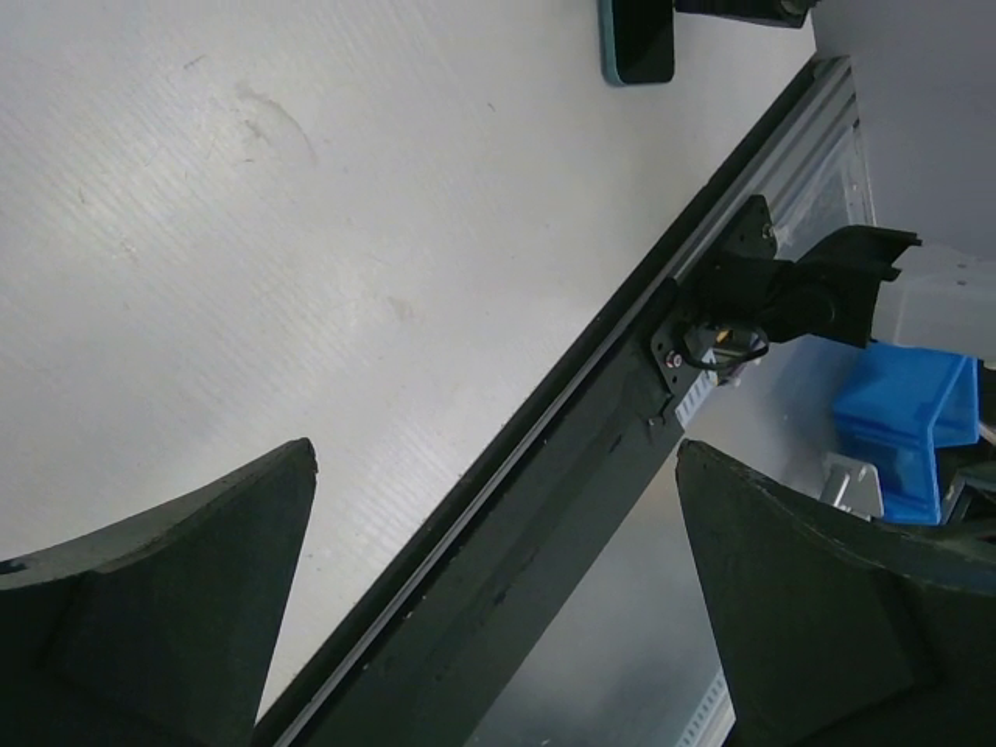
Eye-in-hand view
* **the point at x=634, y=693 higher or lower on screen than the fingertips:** lower
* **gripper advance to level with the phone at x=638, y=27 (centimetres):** 36
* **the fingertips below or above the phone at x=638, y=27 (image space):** below
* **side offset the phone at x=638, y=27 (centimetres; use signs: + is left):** -9
